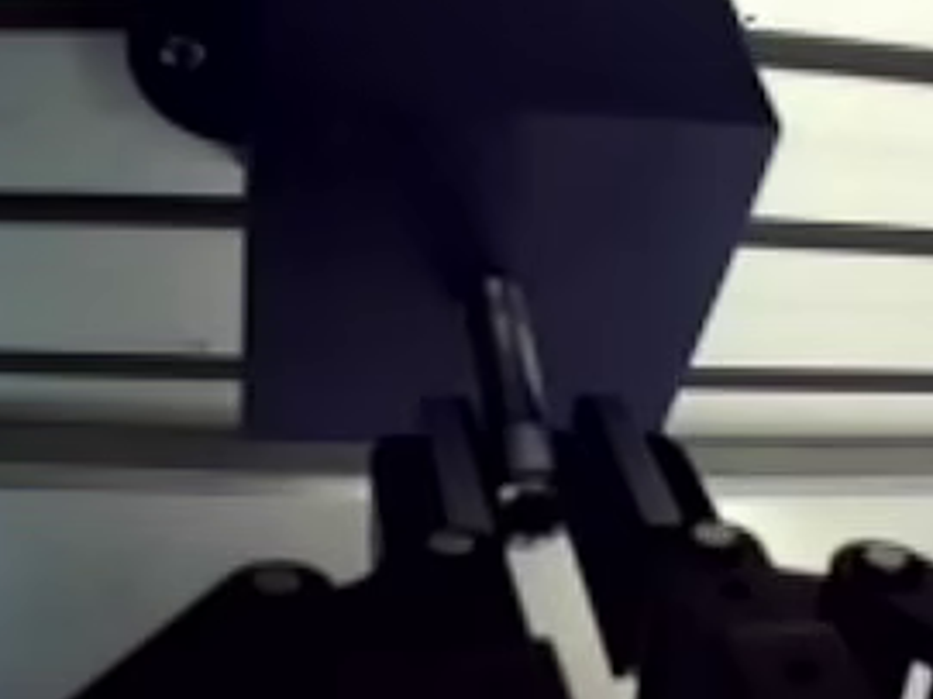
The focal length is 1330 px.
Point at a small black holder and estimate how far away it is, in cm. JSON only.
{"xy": [438, 25], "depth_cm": 18.5}
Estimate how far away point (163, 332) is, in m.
0.309
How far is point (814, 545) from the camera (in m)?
0.360
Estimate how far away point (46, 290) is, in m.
0.298
